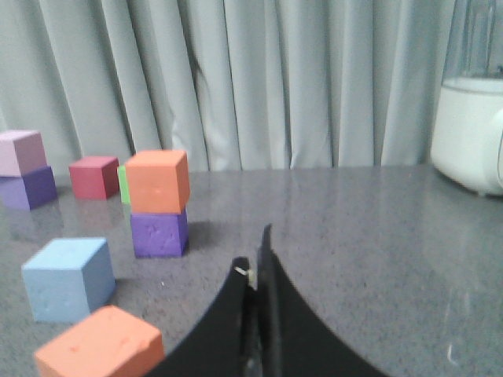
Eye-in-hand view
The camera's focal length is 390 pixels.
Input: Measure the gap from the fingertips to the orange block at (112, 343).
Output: roughly 0.198 meters
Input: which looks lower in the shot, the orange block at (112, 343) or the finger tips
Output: the orange block at (112, 343)
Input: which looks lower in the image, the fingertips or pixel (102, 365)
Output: pixel (102, 365)
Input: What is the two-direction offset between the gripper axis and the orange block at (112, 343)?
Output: left by 0.098 meters / down by 0.129 meters
